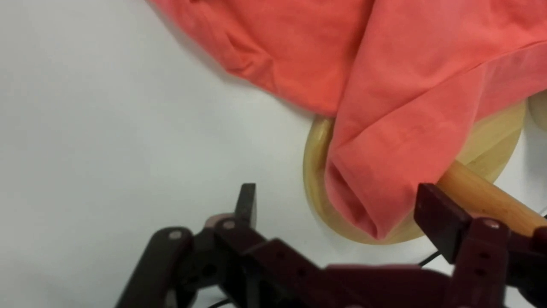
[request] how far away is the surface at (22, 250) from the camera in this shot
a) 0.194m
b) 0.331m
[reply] a)
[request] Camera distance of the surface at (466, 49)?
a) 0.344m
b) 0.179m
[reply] b)
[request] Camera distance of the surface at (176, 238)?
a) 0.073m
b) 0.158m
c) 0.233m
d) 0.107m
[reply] d)
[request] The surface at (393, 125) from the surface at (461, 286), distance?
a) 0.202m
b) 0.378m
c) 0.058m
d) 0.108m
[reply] d)
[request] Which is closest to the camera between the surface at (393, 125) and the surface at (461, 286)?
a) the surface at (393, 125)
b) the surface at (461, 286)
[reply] b)
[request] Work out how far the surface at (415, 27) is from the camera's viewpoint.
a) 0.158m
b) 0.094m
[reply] a)
